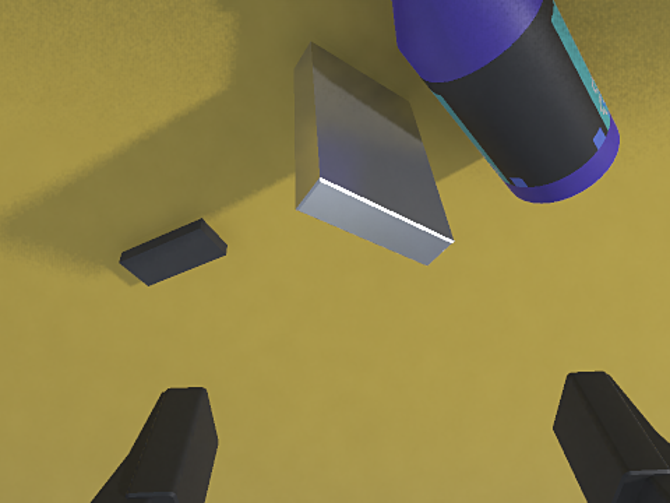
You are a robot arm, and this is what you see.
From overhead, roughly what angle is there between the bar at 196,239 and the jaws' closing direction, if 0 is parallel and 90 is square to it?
24 degrees
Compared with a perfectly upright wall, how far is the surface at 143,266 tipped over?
90 degrees
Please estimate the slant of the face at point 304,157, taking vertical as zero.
0 degrees
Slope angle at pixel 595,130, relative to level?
40 degrees
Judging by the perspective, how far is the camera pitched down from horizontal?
44 degrees
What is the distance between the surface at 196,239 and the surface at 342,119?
15 cm
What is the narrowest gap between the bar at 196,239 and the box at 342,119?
12 cm
